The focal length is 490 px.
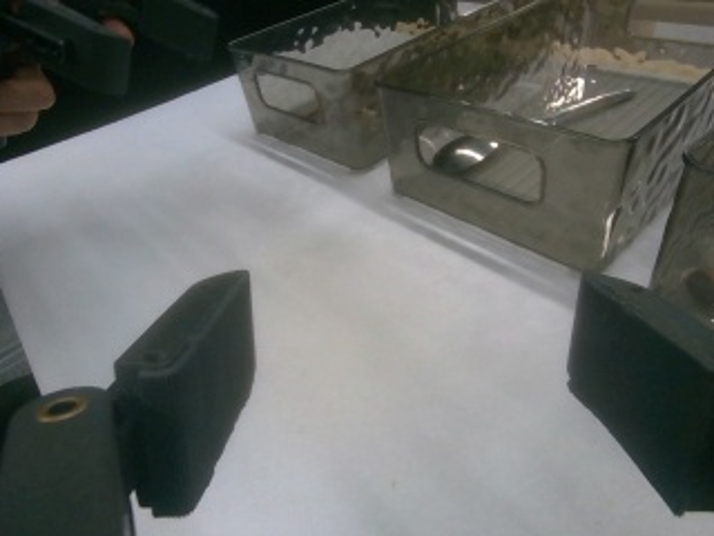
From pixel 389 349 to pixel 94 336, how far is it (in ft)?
0.549

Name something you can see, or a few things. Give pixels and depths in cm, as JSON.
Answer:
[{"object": "spoon", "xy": [454, 150], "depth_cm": 35.6}]

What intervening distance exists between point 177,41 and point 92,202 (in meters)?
0.186

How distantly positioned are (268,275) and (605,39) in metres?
0.368

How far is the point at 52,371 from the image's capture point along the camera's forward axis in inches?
10.15

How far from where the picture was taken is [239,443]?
208mm

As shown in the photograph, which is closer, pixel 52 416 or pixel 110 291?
pixel 52 416

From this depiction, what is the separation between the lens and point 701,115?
247mm

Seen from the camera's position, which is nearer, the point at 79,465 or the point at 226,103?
the point at 79,465

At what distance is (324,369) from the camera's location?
23.1 cm

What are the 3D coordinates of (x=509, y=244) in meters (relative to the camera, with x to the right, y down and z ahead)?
(0.088, -0.013, 0.277)

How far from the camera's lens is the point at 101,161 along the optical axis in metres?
0.447

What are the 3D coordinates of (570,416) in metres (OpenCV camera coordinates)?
(0.086, 0.060, 0.193)

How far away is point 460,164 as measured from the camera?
343 millimetres

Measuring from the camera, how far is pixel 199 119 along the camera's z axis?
0.489 m

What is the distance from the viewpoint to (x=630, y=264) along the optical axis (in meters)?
0.250

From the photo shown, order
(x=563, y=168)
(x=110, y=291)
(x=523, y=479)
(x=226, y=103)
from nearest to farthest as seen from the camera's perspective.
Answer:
(x=523, y=479) < (x=563, y=168) < (x=110, y=291) < (x=226, y=103)

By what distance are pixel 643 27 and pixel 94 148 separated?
0.506 m
